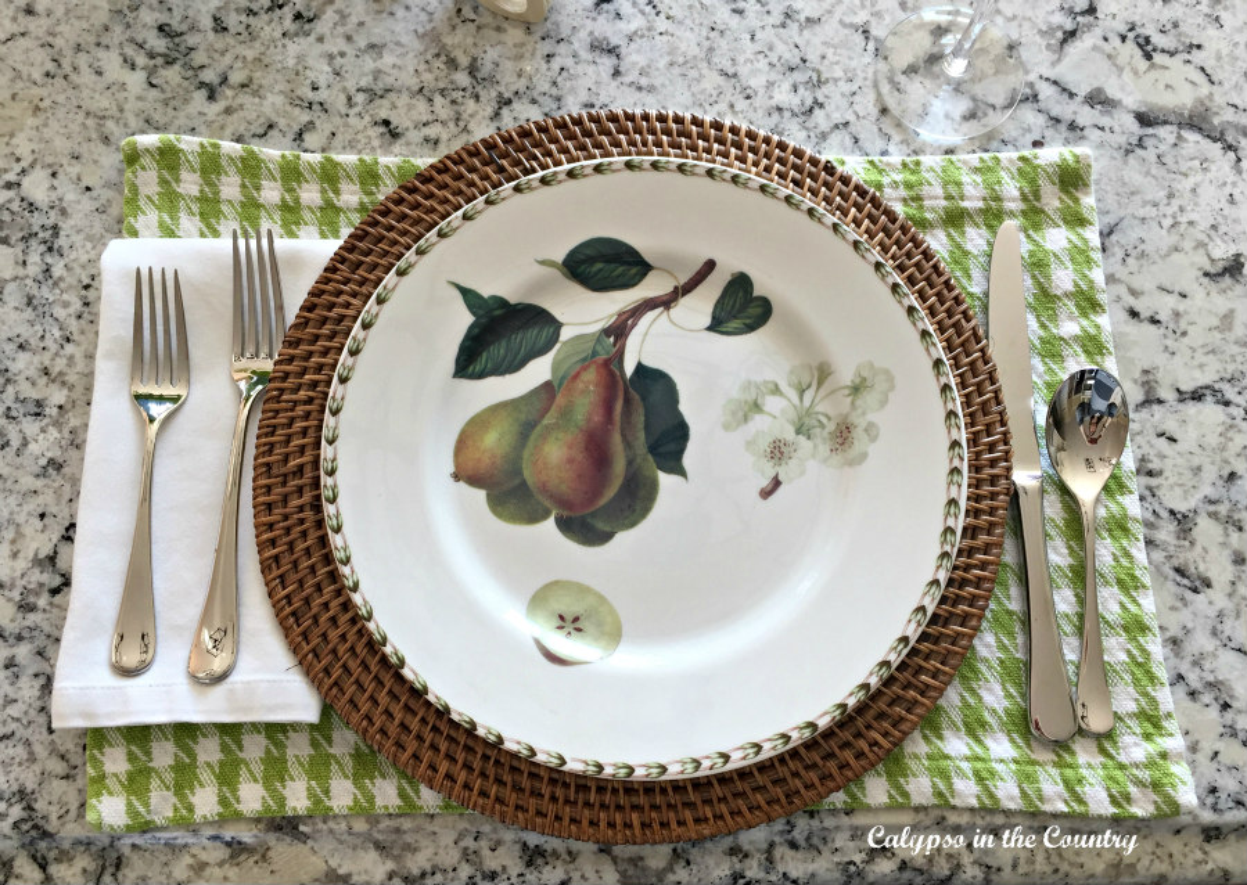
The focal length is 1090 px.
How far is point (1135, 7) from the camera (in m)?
0.601
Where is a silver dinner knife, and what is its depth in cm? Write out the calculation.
Location: (1026, 484)
Endpoints: (1001, 226), (1055, 737)
Apparent size = sqrt((1055 - 1001)**2 + (737 - 226)**2) = 514 px
Physical size ~ 23.9 cm
Distance from the camera = focal length * physical size / apparent size = 1090 * 23.9 / 514 = 50.7 cm
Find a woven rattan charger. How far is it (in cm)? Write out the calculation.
Location: (453, 743)
Endpoints: (259, 471), (996, 543)
Apparent size = sqrt((996 - 259)**2 + (543 - 471)**2) = 741 px
Physical size ~ 32.3 cm
Distance from the camera = focal length * physical size / apparent size = 1090 * 32.3 / 741 = 47.5 cm
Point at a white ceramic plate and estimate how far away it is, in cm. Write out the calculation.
Location: (726, 441)
Endpoints: (327, 435), (959, 502)
Apparent size = sqrt((959 - 327)**2 + (502 - 435)**2) = 636 px
Physical size ~ 28.9 cm
Distance from the camera = focal length * physical size / apparent size = 1090 * 28.9 / 636 = 49.5 cm
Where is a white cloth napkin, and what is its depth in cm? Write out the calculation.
Location: (172, 510)
Endpoints: (164, 722), (189, 240)
Apparent size = sqrt((189 - 164)**2 + (722 - 240)**2) = 483 px
Physical size ~ 21.7 cm
Distance from the camera = focal length * physical size / apparent size = 1090 * 21.7 / 483 = 49.0 cm
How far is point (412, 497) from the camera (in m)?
0.488
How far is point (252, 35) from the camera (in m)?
0.572
